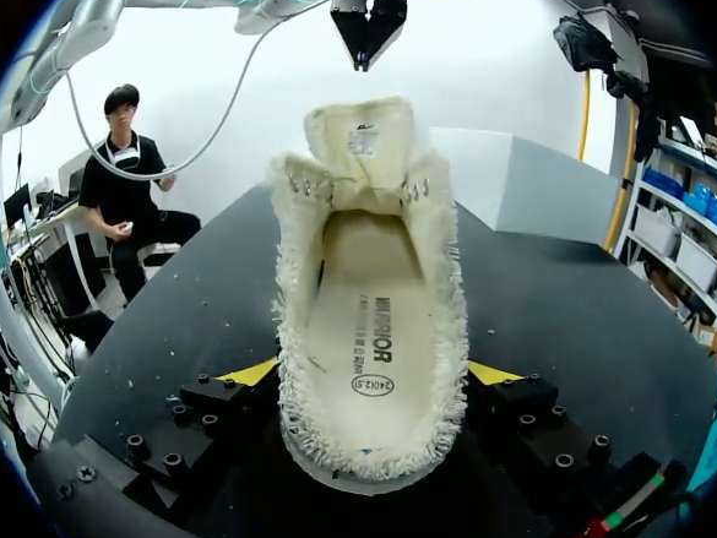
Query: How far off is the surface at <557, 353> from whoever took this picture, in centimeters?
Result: About 13.5 cm
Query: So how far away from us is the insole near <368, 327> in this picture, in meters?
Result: About 0.131 m
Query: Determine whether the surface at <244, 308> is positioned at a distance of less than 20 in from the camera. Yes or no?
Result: Yes
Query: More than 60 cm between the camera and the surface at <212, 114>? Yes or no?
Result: Yes
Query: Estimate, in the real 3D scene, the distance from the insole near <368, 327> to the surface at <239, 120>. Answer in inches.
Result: About 63.0 in
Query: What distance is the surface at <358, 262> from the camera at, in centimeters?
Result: About 16.9 cm
